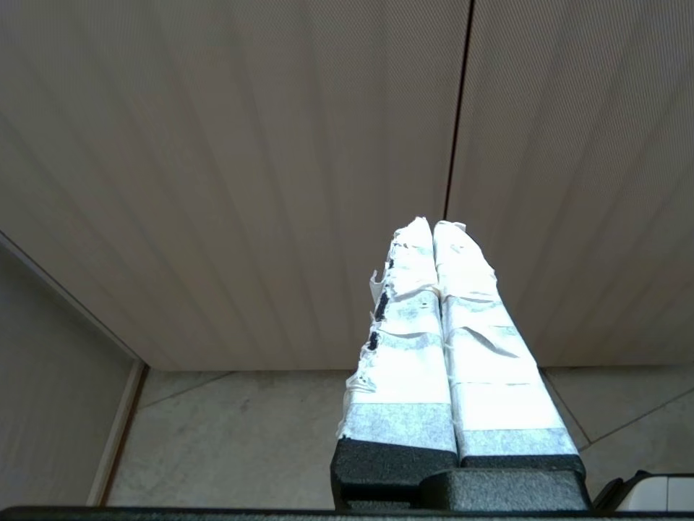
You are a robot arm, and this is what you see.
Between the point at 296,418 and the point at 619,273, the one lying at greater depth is the point at 296,418.
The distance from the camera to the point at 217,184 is 39.8 centimeters.
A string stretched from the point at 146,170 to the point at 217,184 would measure 5.4 centimeters.
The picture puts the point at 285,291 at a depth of 53.6 centimeters.
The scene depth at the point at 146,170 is 38.8 centimeters.
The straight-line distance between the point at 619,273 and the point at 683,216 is 9.5 centimeters.
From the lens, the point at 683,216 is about 39.9 centimeters away.
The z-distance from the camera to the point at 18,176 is 40.2 centimeters.
